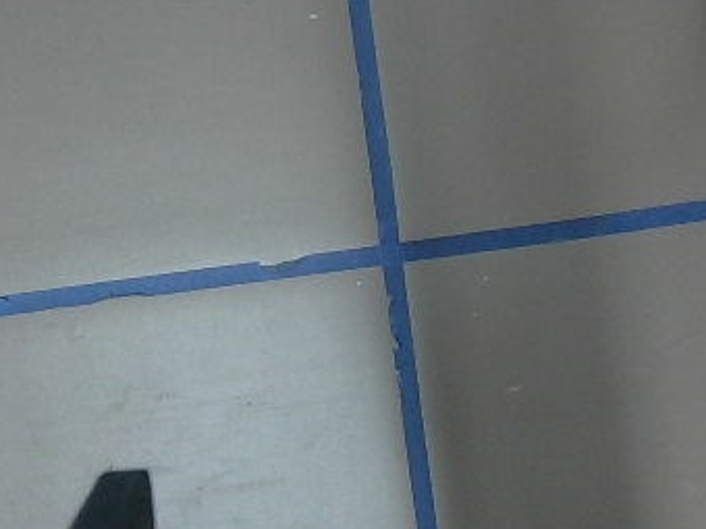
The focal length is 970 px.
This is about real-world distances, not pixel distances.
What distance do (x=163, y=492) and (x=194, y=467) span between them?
0.80 inches

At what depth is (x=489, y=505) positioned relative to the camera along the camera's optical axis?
477 millimetres

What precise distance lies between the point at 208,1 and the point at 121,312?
0.504ft

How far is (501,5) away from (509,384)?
0.180 metres

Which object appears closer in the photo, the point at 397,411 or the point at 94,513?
the point at 94,513

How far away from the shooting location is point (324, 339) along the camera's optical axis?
0.470 m

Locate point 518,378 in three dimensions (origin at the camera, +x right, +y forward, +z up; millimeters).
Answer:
(80, 468, -55)

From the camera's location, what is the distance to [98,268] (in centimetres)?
46.9

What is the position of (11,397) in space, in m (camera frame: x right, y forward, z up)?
(-0.167, 0.480, -0.065)

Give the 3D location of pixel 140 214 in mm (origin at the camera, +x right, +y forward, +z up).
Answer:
(-101, 465, 24)

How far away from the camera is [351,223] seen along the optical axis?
0.462m

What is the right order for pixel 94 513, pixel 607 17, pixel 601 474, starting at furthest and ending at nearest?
pixel 601 474 → pixel 607 17 → pixel 94 513

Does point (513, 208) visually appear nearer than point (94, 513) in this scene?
No

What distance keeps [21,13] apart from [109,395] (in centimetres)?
18.6

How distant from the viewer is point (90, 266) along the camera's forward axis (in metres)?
0.469

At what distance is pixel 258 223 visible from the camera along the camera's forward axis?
1.521 feet

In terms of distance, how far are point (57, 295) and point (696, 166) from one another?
0.311 metres

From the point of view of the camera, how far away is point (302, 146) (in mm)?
458

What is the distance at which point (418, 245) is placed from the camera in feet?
1.516

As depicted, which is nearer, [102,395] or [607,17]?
[607,17]

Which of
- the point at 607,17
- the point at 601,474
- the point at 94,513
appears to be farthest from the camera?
the point at 601,474

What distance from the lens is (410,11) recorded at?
1.469ft

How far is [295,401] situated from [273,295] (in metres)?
0.053
